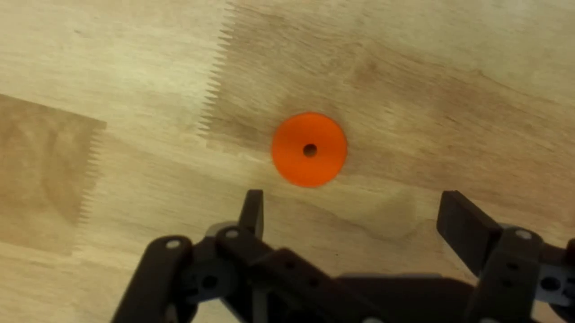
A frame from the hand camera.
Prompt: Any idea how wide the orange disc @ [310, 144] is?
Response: 3.6cm

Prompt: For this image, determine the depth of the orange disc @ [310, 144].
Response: 16.2cm

